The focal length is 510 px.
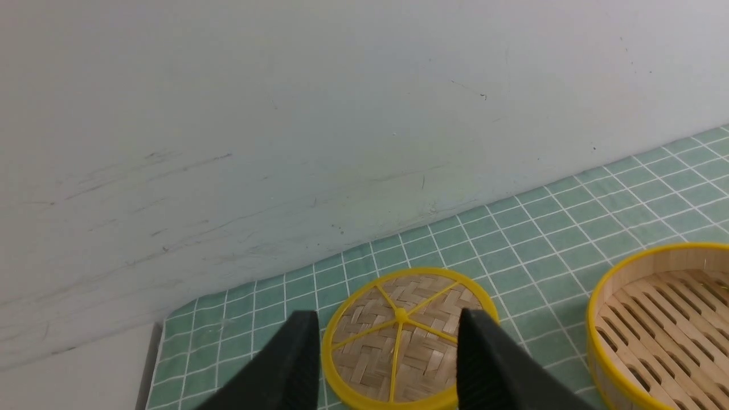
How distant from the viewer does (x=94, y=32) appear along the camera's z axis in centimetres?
58.7

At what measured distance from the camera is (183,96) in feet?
2.128

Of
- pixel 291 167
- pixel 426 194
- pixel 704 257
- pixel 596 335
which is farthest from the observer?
pixel 426 194

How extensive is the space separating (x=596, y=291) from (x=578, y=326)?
70 millimetres

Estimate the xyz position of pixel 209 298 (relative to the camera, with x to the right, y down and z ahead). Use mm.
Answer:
(-256, 141, 836)

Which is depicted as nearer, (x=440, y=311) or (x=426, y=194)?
(x=440, y=311)

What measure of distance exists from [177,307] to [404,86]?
50.9cm

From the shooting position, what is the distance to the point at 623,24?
2.269 feet

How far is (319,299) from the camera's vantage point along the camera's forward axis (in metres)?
0.759

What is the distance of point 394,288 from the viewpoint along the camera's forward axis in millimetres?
693

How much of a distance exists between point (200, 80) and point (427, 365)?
439 mm

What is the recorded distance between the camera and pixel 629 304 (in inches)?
22.54

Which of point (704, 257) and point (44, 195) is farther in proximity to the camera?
point (44, 195)

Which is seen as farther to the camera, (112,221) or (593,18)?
(112,221)

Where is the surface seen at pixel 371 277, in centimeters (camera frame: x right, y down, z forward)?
(0.5, 9.8, 76.6)

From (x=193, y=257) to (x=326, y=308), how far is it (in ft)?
0.749

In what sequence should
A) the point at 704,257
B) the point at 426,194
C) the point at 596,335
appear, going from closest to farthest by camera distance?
the point at 596,335, the point at 704,257, the point at 426,194

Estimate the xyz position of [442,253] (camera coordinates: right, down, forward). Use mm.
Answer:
(111, 63, 762)

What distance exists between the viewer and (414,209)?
0.814 m

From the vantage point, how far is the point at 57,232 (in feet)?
2.408

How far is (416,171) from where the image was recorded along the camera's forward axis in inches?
30.50

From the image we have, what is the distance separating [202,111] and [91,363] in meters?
0.447

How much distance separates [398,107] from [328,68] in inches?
4.46
